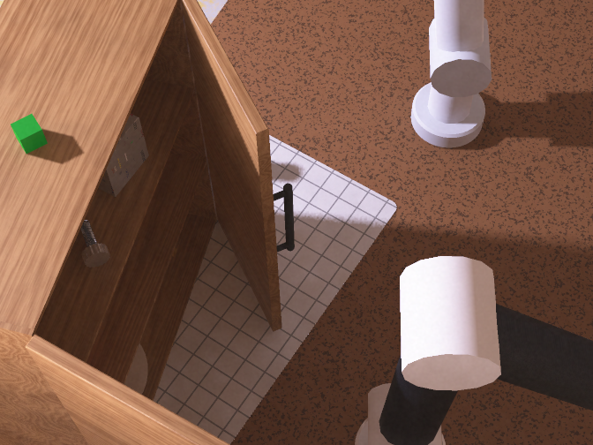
How far is the surface at <201, 421> from me, looking through this camera? It's roughly 1.308 m from the lens.
What's the range from the camera to the surface at <482, 258>? Looks like 1.430 m.
What's the spatial distance between the bolt at <93, 248> and the block at <29, 133>? Looks like 0.163 m.
